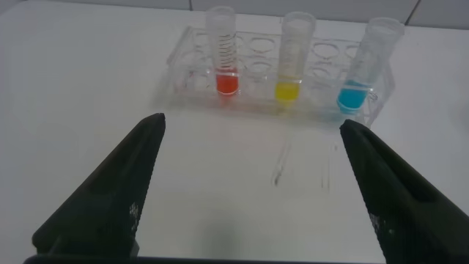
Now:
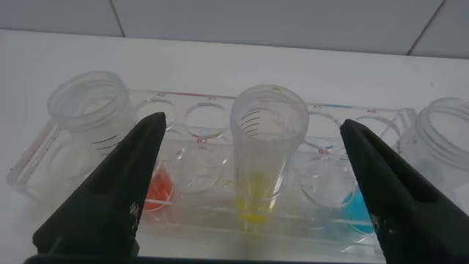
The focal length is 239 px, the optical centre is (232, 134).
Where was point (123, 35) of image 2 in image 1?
[190, 9]
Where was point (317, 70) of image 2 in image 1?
[332, 34]
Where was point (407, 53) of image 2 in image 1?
[404, 23]
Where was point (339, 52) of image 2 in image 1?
[351, 23]
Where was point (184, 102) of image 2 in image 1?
[249, 36]
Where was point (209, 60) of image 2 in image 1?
[253, 27]
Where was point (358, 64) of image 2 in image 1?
[364, 31]
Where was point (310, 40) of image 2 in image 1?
[328, 13]
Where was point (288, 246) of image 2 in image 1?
[304, 125]
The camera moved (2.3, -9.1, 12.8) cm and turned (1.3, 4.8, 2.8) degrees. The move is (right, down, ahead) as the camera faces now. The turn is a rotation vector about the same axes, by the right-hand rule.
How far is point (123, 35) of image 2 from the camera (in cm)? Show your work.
Match in image 1: (190, 9)
Lens distortion: small
With the camera's turn undone = (190, 9) rotated by (-1.3, -4.8, -2.8) degrees = (164, 16)
Parallax in x = 164 - 123 = 41 px
Pixels from centre = 164 - 232 = -68 px
Depth = (focal length * move right - pixels from centre * move ahead) / parallax = (239 * 2.3 - (-68) * 12.8) / 41 = (549.7 - (-870.4)) / 41 = 1420.1 / 41 = 34.6 cm
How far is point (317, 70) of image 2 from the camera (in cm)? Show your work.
Match in image 1: (332, 34)
Lens distortion: small
With the camera's turn undone = (332, 34) rotated by (-1.3, -4.8, -2.8) degrees = (304, 39)
Parallax in y = 39 - 70 = -31 px
Pixels from centre = 39 - 134 = -95 px
Depth = (focal length * move down - pixels from centre * move ahead) / parallax = (239 * (-9.1) - (-95) * 12.8) / (-31) = (-2174.9 - (-1216)) / (-31) = -958.9 / (-31) = 30.9 cm
